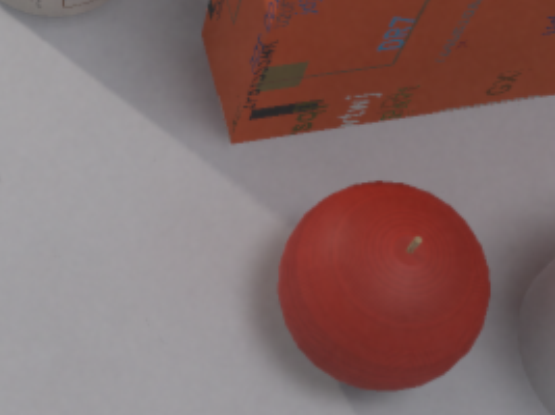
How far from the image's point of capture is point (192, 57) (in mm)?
526

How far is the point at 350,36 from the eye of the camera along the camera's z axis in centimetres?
44.8

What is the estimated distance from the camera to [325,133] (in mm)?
523

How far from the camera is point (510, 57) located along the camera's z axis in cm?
50.2
